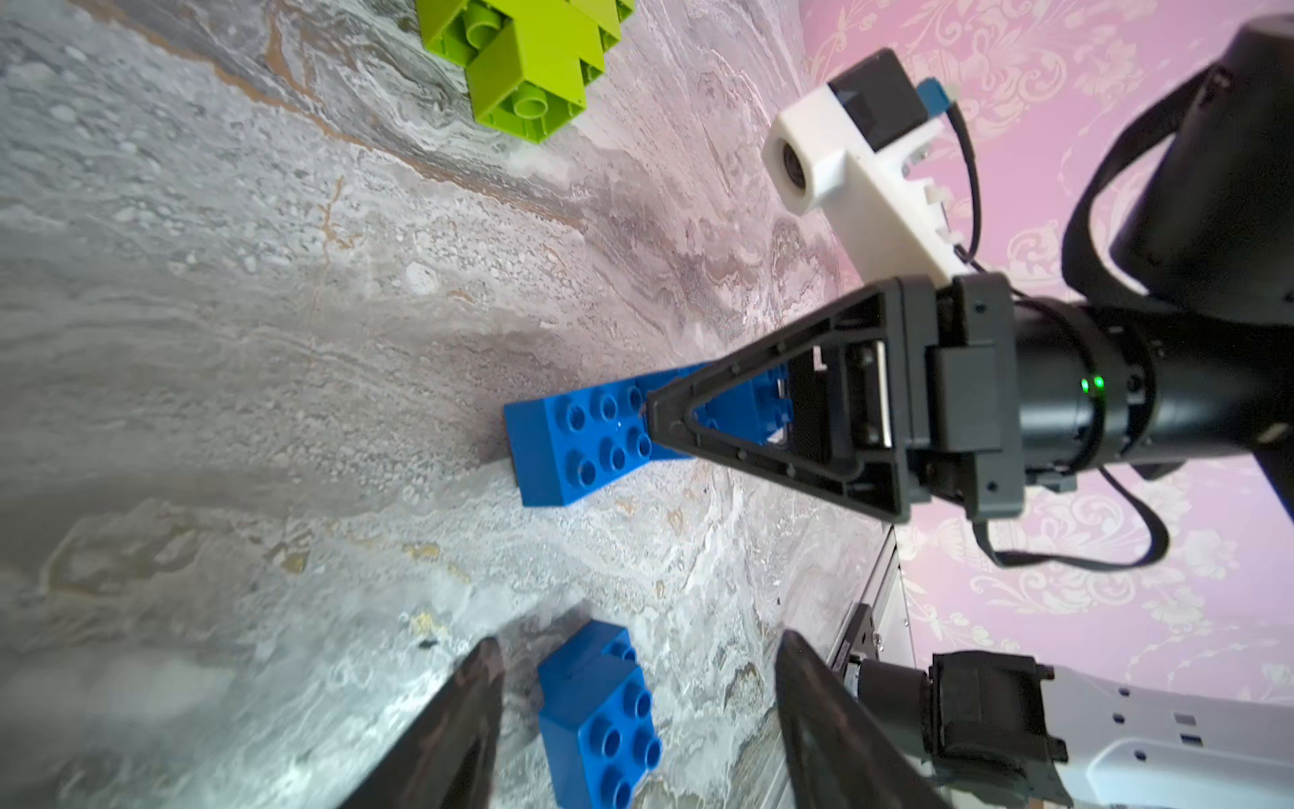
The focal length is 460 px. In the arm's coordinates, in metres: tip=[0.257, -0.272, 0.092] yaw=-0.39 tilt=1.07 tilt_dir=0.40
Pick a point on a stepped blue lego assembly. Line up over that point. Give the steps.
Stepped blue lego assembly: at (604, 748)
Spot straight below the gripper: (440, 602)
Offset right in the image ≈ 0.035 m
Offset up in the image ≈ -0.041 m
Image right, in the arm's axes = (cos(yaw), sin(yaw)) = (cos(-0.39), sin(-0.39)) = (0.925, -0.380)
Image up, in the arm's axes = (-sin(yaw), cos(yaw)) = (0.380, 0.925)
Move = offset right × image right + offset up × image up = 0.035 × (0.925, -0.380) + (-0.041) × (0.380, 0.925) = (0.017, -0.051) m
Target = tip + move = (0.257, -0.272) + (0.017, -0.051) = (0.274, -0.323) m
Distance to move = √(0.017² + (-0.051)²) = 0.054 m
Lined up already (within 0.02 m)? 0.054 ≥ 0.02, so no
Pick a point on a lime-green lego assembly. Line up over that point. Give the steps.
Lime-green lego assembly: at (528, 48)
Spot straight below the gripper: (440, 602)
Offset right in the image ≈ -0.003 m
Offset up in the image ≈ 0.173 m
Image right, in the arm's axes = (cos(yaw), sin(yaw)) = (cos(-0.39), sin(-0.39)) = (0.925, -0.380)
Image up, in the arm's axes = (-sin(yaw), cos(yaw)) = (0.380, 0.925)
Move = offset right × image right + offset up × image up = -0.003 × (0.925, -0.380) + 0.173 × (0.380, 0.925) = (0.063, 0.161) m
Target = tip + move = (0.257, -0.272) + (0.063, 0.161) = (0.320, -0.111) m
Distance to move = √(0.063² + 0.161²) = 0.173 m
Lined up already (within 0.02 m)? 0.173 ≥ 0.02, so no
